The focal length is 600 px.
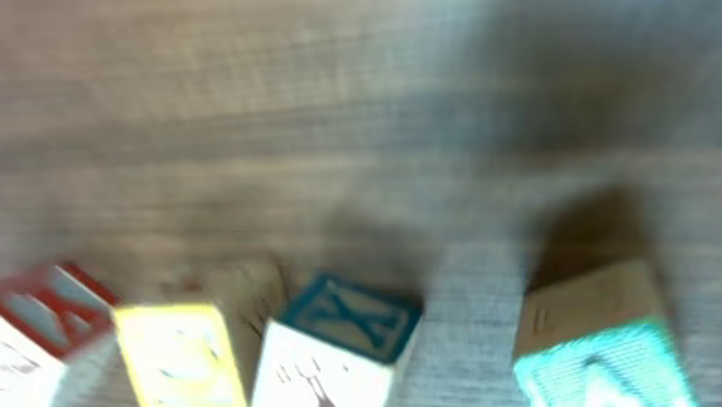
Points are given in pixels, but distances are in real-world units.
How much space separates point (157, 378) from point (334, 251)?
0.172ft

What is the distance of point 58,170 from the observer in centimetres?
17.7

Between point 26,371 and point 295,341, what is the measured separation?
8.0cm

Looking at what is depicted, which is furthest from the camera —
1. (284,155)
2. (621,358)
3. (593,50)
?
(284,155)

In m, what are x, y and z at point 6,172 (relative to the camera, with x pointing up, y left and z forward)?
(0.009, 0.104, 0.183)

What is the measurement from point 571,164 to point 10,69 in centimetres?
15.1

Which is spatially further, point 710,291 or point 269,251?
point 269,251

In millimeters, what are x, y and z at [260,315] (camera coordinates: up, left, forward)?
(-28, 25, 150)

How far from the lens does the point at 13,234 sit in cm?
18.9

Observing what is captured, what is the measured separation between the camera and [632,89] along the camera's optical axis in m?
0.122

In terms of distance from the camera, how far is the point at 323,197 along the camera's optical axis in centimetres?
15.2

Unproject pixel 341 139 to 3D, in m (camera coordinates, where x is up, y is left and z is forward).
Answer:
(0.015, 0.004, 0.146)

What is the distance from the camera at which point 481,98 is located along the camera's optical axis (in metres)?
0.133

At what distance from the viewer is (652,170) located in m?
0.125

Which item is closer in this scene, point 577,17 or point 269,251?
point 577,17

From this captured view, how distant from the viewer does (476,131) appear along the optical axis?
0.443ft

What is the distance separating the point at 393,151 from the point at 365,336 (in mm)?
44

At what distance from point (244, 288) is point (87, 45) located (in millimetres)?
76

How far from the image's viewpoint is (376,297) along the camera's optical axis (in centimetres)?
15.2

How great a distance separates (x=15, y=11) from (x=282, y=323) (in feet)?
0.366

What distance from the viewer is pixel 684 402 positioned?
10.1cm

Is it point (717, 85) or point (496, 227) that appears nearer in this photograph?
point (717, 85)

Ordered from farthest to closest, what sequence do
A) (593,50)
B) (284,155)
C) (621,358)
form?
(284,155) → (593,50) → (621,358)
